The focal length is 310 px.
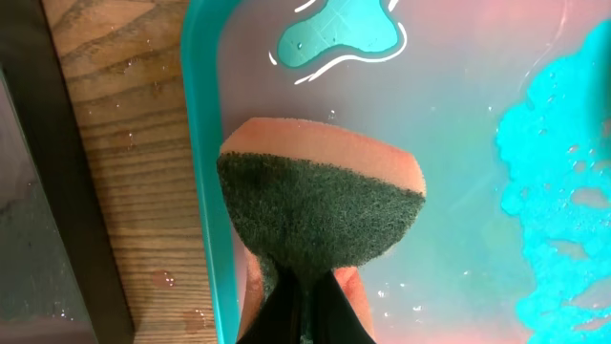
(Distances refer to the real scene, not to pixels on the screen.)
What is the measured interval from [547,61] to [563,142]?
0.171ft

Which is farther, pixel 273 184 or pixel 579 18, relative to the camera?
pixel 579 18

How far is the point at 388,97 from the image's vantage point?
0.165 metres

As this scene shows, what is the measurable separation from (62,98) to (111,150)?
0.032 meters

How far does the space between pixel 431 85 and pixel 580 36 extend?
0.272 feet

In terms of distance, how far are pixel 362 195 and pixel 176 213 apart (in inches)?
5.31

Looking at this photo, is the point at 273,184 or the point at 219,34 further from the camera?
the point at 219,34

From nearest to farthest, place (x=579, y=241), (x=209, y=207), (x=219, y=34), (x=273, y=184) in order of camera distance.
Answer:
(x=273, y=184) < (x=219, y=34) < (x=209, y=207) < (x=579, y=241)

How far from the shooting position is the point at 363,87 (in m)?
0.162

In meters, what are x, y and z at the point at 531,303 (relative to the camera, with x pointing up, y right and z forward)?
(-0.099, 0.170, 0.233)

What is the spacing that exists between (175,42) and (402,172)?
0.410 ft

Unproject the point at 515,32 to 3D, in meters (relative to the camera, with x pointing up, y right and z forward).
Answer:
(0.073, 0.107, 0.159)

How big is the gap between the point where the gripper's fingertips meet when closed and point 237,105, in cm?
10.0

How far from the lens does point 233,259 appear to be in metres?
0.191

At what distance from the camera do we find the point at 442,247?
205 mm

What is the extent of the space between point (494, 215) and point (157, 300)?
227 millimetres

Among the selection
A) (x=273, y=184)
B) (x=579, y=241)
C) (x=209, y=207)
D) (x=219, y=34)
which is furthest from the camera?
(x=579, y=241)

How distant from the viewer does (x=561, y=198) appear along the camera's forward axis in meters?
0.199

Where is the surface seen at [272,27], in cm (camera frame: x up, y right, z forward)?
(7.0, -1.7, 14.7)

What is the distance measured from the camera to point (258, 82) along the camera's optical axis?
0.156 meters

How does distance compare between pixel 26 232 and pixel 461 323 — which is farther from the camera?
pixel 461 323

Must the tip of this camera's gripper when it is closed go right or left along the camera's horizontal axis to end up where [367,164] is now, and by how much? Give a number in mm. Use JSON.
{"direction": "right", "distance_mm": 17}

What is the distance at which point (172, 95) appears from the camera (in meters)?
0.156

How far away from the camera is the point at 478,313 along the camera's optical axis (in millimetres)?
232

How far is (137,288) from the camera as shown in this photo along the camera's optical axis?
0.647ft

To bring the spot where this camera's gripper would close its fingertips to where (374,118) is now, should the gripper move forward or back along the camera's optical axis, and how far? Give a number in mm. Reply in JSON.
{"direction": "forward", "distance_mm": 74}

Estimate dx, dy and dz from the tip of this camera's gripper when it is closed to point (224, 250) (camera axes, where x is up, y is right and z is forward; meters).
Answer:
(-0.013, -0.049, 0.090)
